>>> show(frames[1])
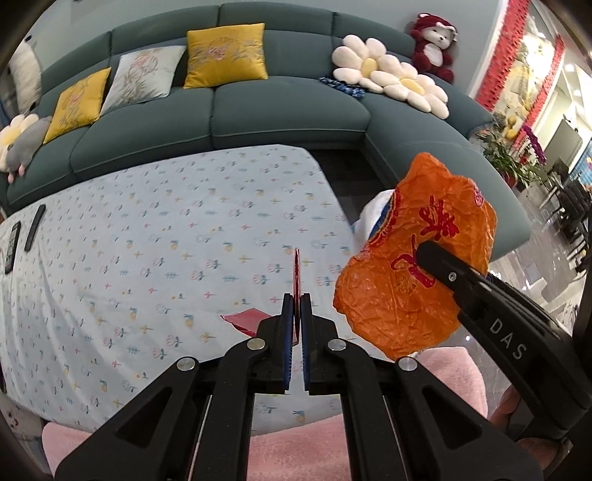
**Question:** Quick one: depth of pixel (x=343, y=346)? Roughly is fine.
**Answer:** It's about 74 mm away.

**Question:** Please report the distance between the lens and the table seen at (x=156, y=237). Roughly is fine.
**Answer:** About 351 mm from the camera.

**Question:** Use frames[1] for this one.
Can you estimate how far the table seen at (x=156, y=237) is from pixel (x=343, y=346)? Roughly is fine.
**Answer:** I'd say 388 mm.

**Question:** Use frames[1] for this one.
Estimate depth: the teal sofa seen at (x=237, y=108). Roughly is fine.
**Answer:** It's 779 mm away.

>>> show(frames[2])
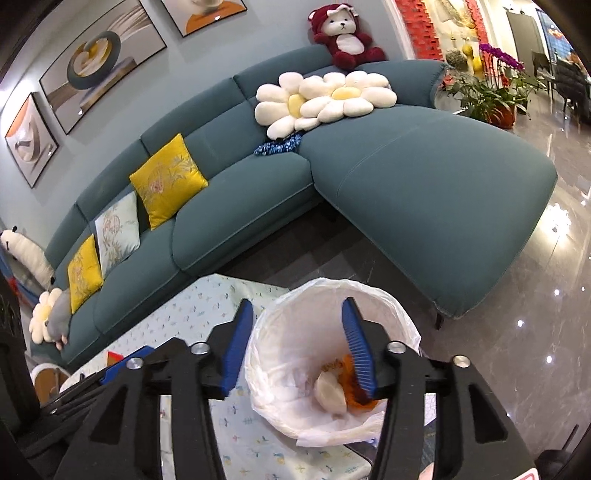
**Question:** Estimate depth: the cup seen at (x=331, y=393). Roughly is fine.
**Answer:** That's 356 mm.

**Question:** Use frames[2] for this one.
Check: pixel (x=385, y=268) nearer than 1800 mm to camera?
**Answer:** Yes

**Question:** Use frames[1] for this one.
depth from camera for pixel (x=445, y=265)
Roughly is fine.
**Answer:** Roughly 108 mm from the viewpoint.

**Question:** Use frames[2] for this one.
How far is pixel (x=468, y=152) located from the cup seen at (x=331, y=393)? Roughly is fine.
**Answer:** 735 mm

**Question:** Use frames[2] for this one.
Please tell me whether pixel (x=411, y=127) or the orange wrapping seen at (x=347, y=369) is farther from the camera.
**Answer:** Pixel (x=411, y=127) is the farther one.

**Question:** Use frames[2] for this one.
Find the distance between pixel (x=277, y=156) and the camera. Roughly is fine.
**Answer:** Close to 999 mm.

